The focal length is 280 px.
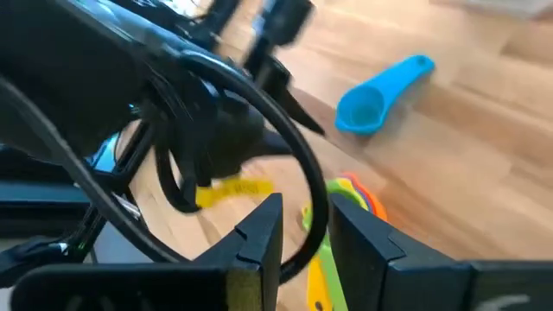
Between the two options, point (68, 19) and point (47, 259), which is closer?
point (68, 19)

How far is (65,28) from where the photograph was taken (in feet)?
0.318

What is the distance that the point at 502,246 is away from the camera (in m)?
0.259

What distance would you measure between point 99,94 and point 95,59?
1.4 cm

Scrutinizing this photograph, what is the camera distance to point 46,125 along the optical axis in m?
0.102

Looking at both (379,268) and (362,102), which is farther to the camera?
(362,102)

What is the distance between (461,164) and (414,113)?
8.1cm

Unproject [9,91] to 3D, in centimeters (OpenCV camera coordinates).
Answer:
(-9.5, -2.3, 9.7)

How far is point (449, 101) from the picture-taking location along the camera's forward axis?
1.047 ft

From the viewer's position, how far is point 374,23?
1.328 ft

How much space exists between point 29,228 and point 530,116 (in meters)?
3.444

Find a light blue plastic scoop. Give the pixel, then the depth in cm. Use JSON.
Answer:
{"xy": [378, 92], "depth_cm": 34.5}

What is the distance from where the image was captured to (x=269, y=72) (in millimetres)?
201

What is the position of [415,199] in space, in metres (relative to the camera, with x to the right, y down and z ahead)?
(0.150, 0.049, 0.313)

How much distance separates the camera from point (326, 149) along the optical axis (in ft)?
1.297

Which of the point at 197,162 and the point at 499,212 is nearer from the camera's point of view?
the point at 197,162

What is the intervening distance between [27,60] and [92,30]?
0.024 m

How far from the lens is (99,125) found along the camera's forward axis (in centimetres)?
11.7
